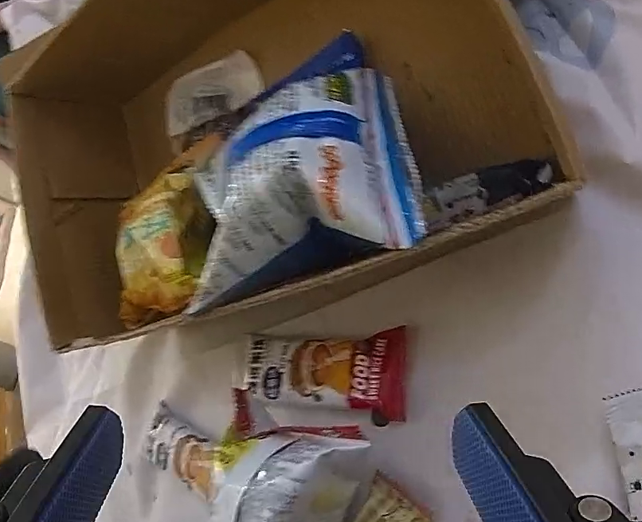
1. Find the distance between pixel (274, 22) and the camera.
About 0.280 m
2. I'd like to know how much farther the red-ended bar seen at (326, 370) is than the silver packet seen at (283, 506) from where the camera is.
About 0.065 m
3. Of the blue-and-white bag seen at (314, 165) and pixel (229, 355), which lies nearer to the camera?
The blue-and-white bag seen at (314, 165)
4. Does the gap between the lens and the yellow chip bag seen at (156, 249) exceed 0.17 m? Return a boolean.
True
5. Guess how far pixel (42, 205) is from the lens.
About 0.276 m
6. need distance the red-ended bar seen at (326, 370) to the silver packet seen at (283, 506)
About 0.078 m
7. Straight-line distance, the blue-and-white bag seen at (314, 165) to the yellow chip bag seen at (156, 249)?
About 0.111 m
